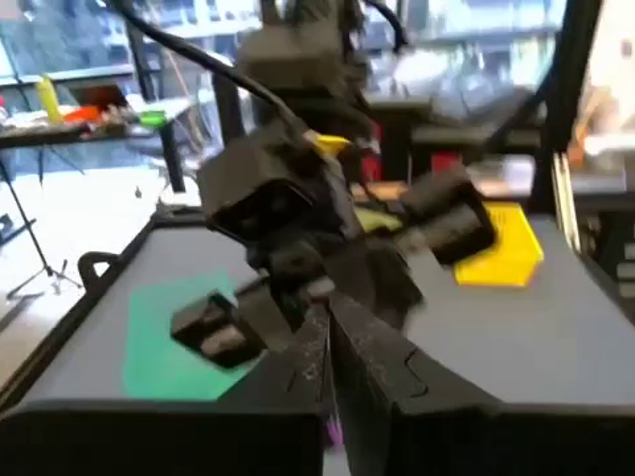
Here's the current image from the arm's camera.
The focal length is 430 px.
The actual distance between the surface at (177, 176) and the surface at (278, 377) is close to 2.5 m.
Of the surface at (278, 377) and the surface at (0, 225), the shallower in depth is the surface at (278, 377).
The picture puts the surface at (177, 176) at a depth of 2.4 m.
